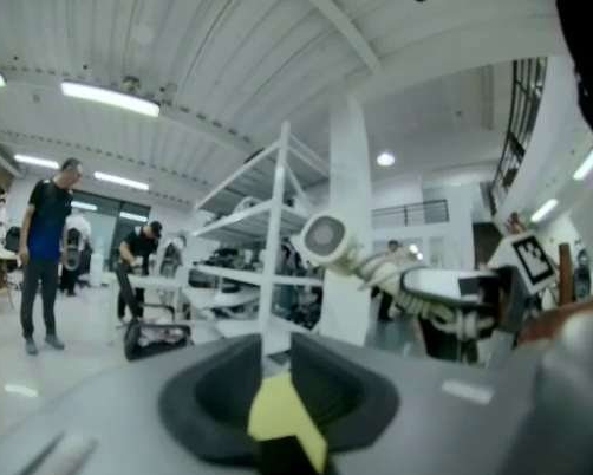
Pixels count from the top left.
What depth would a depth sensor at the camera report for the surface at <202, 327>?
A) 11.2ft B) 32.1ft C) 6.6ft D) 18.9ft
C
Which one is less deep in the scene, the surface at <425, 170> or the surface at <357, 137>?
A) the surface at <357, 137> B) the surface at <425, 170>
A
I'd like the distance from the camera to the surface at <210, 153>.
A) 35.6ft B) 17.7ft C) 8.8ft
C
